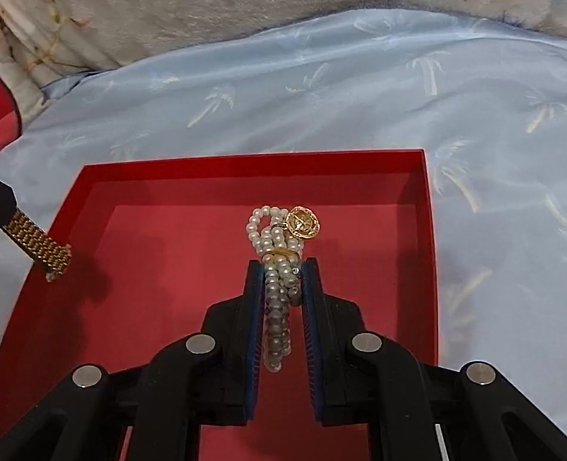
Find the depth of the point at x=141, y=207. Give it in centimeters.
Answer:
26.3 cm
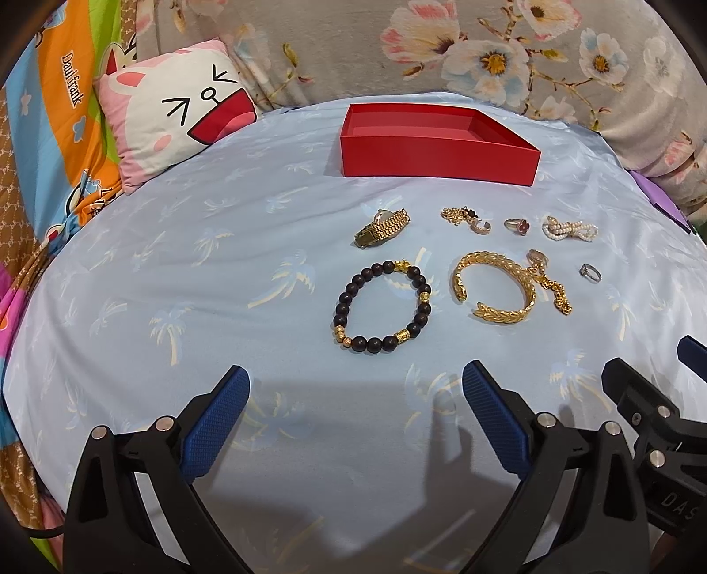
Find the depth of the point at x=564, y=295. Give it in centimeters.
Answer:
15.5 cm
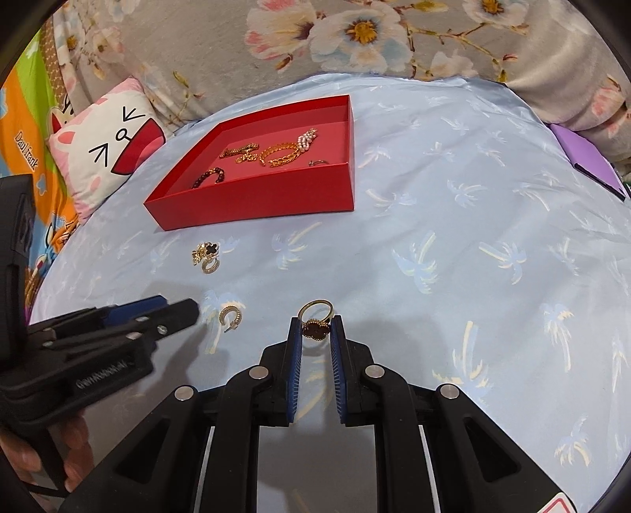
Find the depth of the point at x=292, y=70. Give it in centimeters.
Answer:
44.6 cm
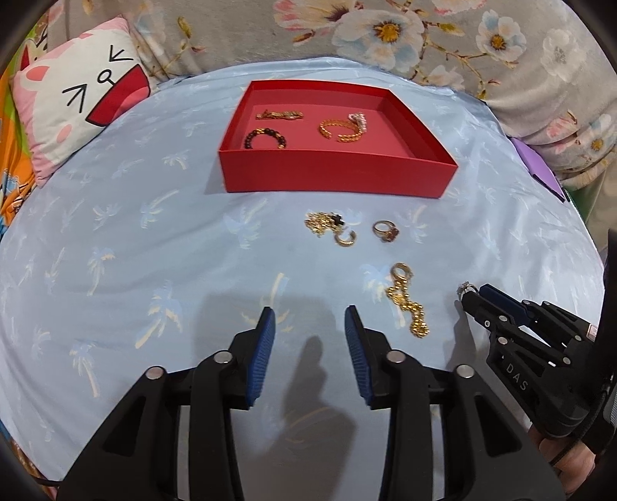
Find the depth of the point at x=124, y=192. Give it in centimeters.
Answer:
21.8 cm
